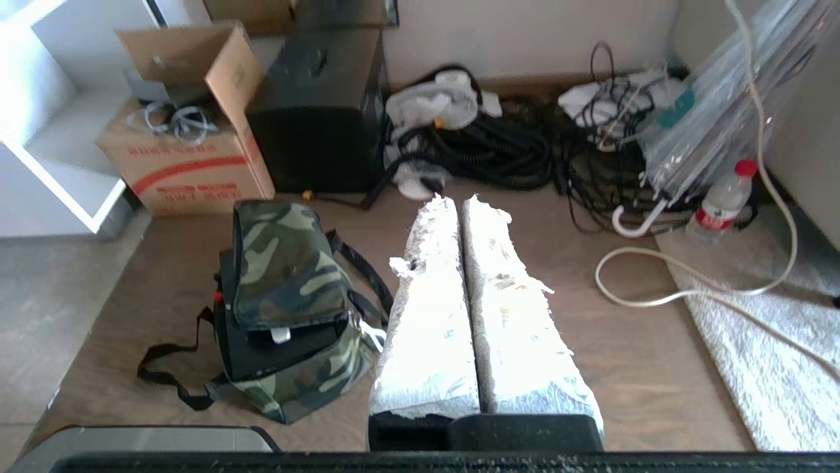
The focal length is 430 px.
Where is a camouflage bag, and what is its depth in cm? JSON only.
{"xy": [287, 294], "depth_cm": 68.6}
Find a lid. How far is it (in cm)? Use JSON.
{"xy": [748, 166], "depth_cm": 75.6}
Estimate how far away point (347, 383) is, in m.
0.729
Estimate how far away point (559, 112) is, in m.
1.194
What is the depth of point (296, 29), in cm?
113.1
